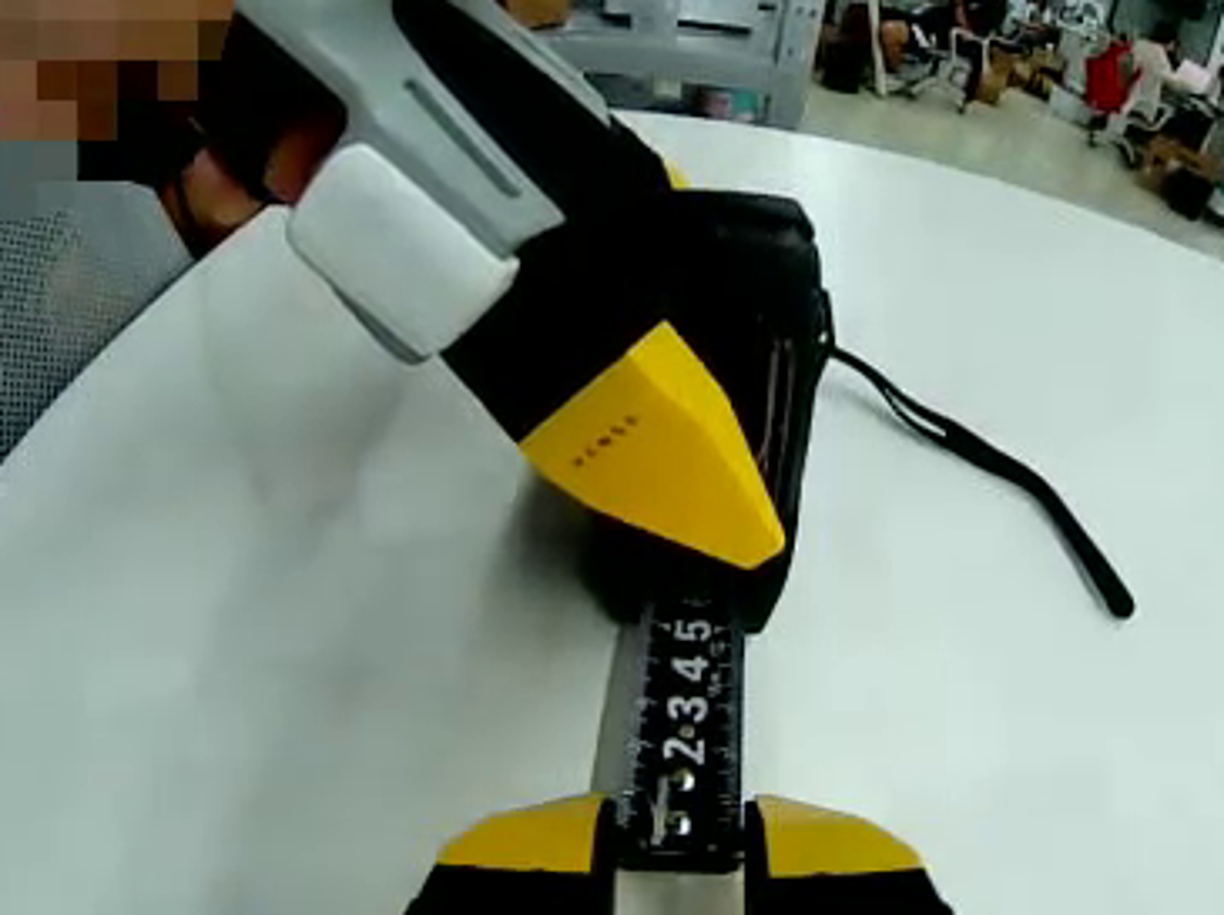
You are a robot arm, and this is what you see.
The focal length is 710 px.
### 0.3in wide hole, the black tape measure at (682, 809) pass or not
no

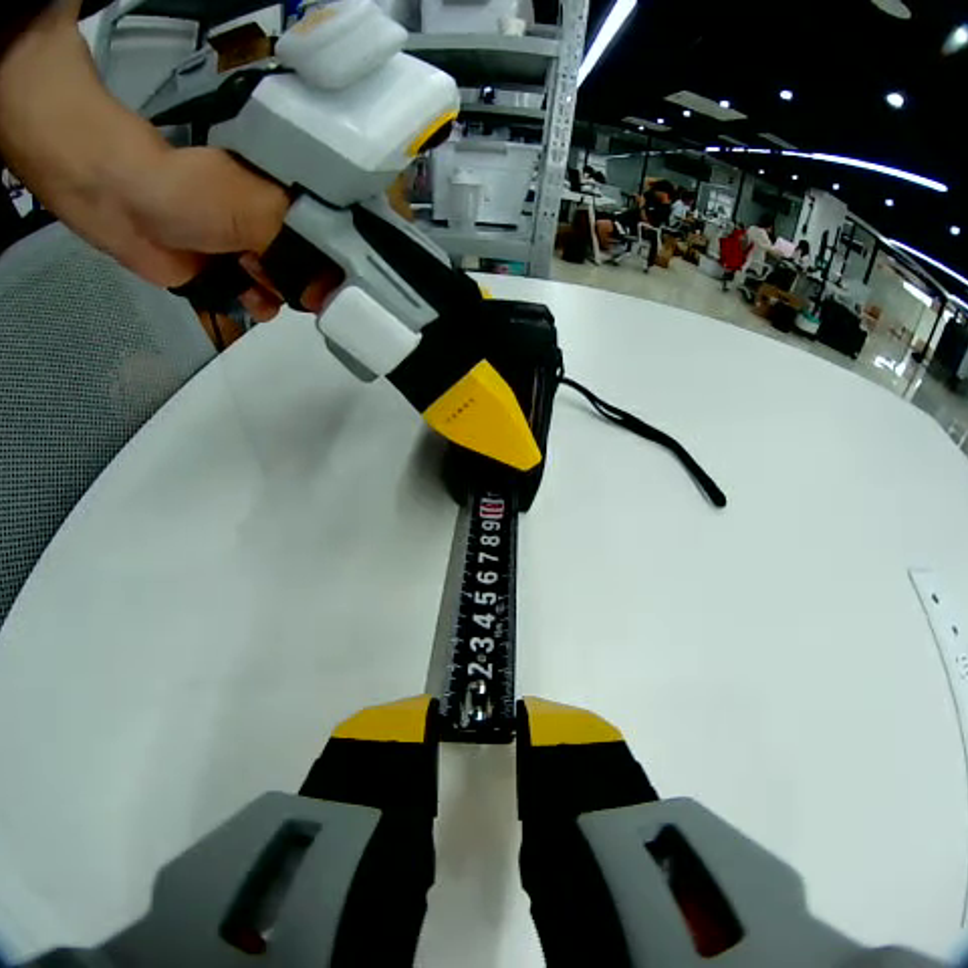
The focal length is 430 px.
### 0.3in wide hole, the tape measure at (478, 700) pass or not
no

